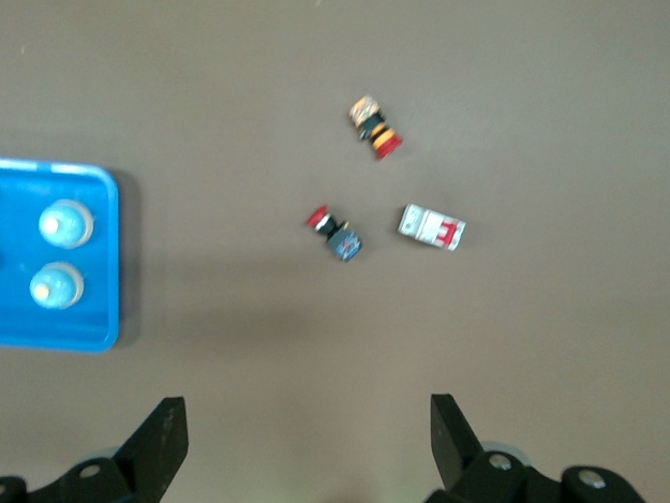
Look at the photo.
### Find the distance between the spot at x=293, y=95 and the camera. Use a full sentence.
The camera's distance to the spot at x=293, y=95 comes out to 22.1 in.

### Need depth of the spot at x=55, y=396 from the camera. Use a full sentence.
The range from the camera to the spot at x=55, y=396 is 25.2 in.

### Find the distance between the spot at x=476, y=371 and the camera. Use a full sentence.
In camera coordinates, the spot at x=476, y=371 has a depth of 24.2 in.

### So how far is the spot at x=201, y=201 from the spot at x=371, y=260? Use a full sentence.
As the crow flies, the spot at x=201, y=201 to the spot at x=371, y=260 is 10.1 in.

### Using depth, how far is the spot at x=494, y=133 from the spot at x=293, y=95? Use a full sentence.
The spot at x=293, y=95 lies at a distance from the spot at x=494, y=133 of about 11.0 in.

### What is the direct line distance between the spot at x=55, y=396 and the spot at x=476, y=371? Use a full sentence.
The vector from the spot at x=55, y=396 to the spot at x=476, y=371 has a length of 25.5 in.

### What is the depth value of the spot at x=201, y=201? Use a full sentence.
The picture puts the spot at x=201, y=201 at a depth of 23.1 in.

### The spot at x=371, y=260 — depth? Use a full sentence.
The distance from the camera to the spot at x=371, y=260 is 23.3 in.

